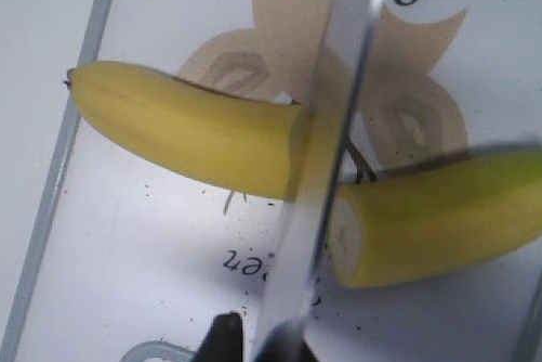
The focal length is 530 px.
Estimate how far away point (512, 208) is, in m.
0.178
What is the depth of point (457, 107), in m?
0.212
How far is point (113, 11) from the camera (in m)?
0.226
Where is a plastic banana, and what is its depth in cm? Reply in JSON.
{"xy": [446, 219], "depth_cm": 18.1}
